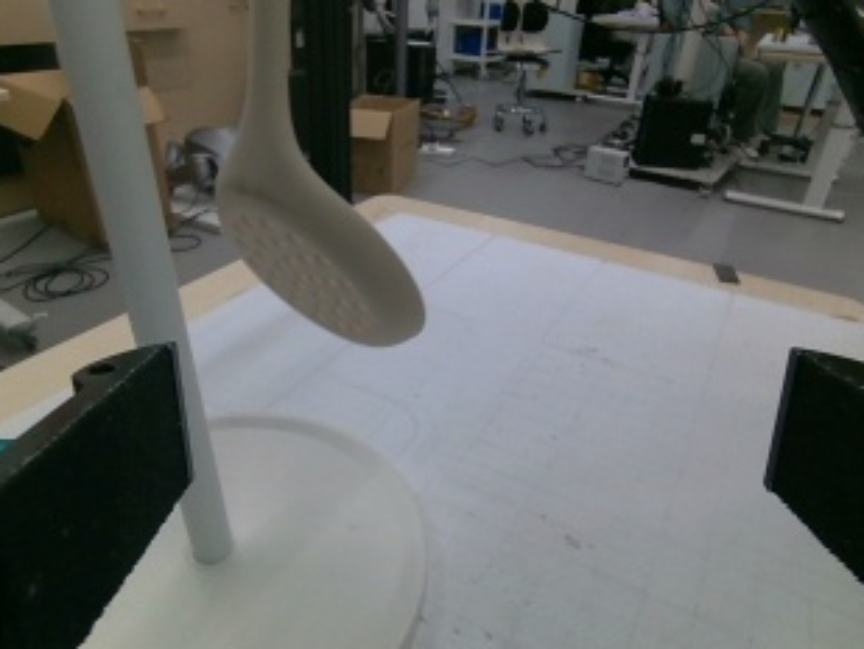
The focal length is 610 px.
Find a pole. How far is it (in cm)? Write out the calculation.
Position in the image: (138, 281)
Opposite edges: (120, 284), (174, 273)
Size in the image = √((174 − 120)² + (284 − 273)²) = 55 px
Real size ≈ 1.8 cm
Distance = focal length × real size / size in the image = 610 × 1.8 / 55 = 20.0 cm
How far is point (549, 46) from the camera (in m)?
4.28
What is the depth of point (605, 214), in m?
2.67
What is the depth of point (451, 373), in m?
0.45
